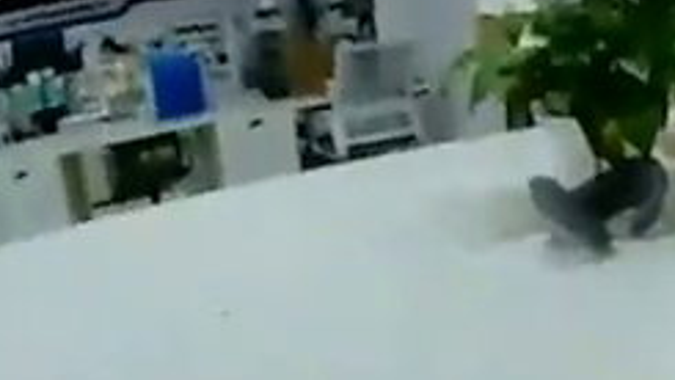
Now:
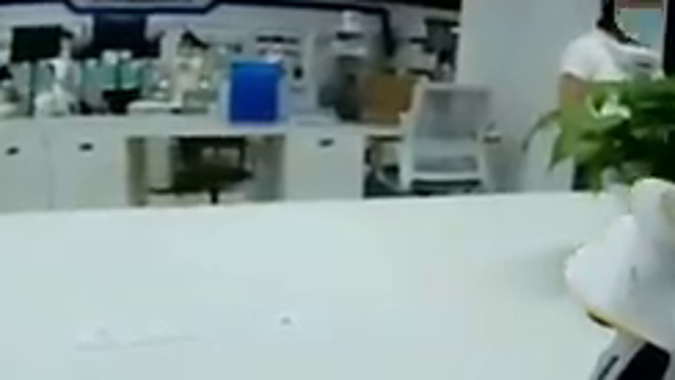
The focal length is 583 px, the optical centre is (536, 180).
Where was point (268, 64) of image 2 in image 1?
[189, 55]
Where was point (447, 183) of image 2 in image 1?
[382, 142]
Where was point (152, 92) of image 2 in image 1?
[80, 105]
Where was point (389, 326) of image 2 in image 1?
[334, 301]
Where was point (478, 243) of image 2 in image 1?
[416, 199]
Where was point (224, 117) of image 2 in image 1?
[153, 116]
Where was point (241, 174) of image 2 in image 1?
[179, 171]
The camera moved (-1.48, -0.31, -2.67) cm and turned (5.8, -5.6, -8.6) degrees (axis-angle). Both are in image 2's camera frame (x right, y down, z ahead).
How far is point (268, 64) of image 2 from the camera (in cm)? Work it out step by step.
Match in image 1: (189, 55)
Lens distortion: too large to triangulate
Depth ≈ 287.9 cm
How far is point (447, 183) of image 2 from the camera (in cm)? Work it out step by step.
Match in image 1: (382, 142)
Lens distortion: small
With the camera's turn undone = (382, 142) rotated by (-5.8, 5.6, 8.6) degrees = (445, 183)
Shift in x = 445 − 447 = -2 px, too small to triangulate
Depth ≈ 290.4 cm
